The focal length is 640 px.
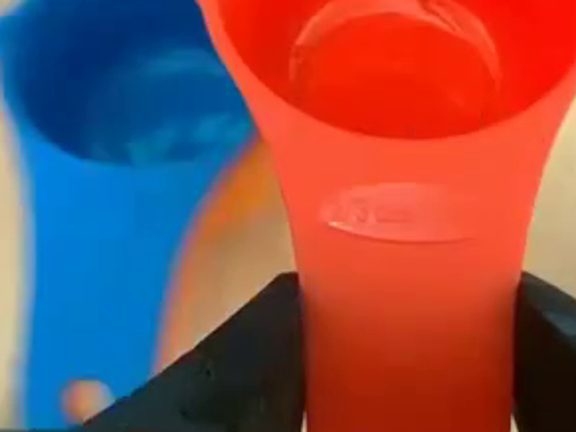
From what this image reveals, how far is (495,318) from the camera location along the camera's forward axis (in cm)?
9.5

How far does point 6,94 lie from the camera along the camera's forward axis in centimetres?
16.4

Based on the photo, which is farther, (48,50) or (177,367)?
(48,50)

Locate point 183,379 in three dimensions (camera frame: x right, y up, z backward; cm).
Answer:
(-1.1, -1.7, -7.1)

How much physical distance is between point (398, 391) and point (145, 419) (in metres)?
0.047

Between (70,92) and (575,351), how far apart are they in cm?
16.7

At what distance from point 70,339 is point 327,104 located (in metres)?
0.078

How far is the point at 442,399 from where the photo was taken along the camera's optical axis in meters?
0.097

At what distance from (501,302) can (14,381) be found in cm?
15.2

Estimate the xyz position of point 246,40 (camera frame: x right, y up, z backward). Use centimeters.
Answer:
(-0.7, 3.0, -11.0)

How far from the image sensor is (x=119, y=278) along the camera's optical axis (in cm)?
15.4

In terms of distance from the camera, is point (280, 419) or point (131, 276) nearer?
point (280, 419)

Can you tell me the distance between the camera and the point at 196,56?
22.0cm

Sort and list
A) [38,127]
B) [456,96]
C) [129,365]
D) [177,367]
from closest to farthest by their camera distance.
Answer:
[177,367] < [456,96] < [129,365] < [38,127]

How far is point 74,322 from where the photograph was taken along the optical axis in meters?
0.151

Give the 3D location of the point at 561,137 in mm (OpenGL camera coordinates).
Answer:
(98, 28, -222)

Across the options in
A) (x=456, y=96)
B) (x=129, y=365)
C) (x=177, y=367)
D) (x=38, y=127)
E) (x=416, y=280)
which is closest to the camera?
(x=177, y=367)

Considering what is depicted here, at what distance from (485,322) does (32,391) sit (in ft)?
0.331

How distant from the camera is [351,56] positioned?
125 millimetres

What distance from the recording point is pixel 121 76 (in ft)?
0.699

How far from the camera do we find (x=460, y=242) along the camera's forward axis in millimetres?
95

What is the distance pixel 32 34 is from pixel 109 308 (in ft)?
0.269
